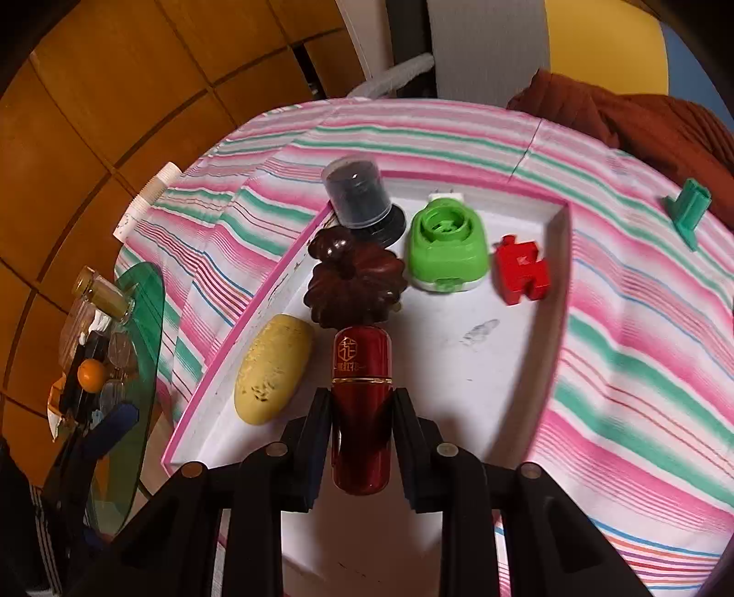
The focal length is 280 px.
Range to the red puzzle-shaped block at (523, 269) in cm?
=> 15.3
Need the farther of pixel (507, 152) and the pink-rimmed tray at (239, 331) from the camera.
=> pixel (507, 152)
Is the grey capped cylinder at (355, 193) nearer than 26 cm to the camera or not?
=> Yes
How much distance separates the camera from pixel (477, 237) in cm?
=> 15.1
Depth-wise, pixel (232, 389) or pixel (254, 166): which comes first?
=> pixel (232, 389)
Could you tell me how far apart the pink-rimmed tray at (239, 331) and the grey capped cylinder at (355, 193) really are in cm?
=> 12.8
